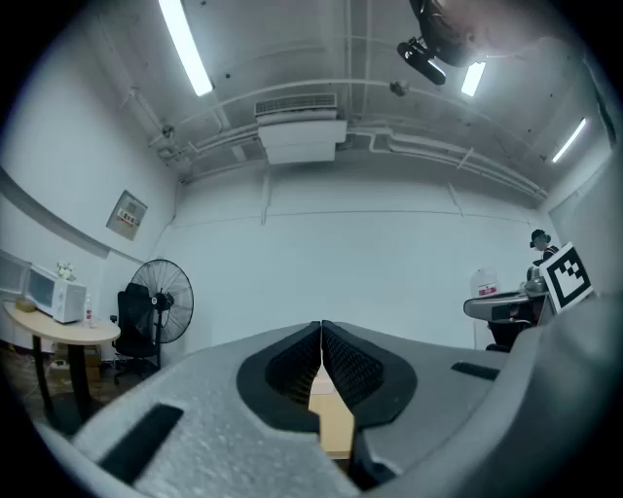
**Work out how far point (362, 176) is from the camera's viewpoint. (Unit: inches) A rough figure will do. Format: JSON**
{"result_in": 72}

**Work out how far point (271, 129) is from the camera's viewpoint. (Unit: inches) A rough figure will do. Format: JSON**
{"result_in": 53}

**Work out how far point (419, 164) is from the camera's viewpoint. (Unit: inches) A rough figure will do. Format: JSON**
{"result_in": 74}

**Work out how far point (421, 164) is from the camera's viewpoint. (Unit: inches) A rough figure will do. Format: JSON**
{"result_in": 74}

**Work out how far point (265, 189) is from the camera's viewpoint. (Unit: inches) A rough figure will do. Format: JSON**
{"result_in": 69}

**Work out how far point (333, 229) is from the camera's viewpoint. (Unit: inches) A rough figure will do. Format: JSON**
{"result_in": 61}

